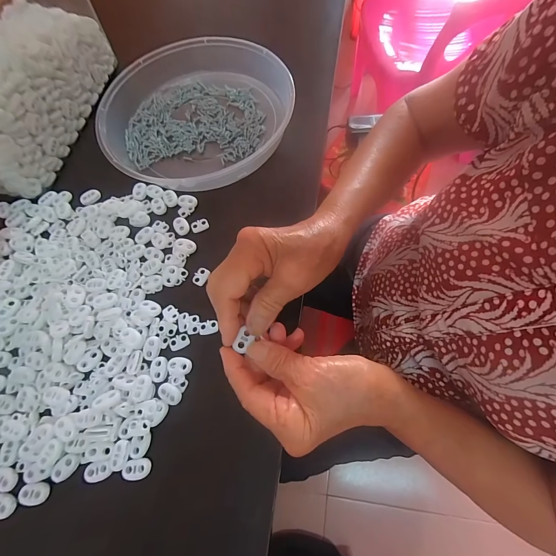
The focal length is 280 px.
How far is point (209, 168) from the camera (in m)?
0.336
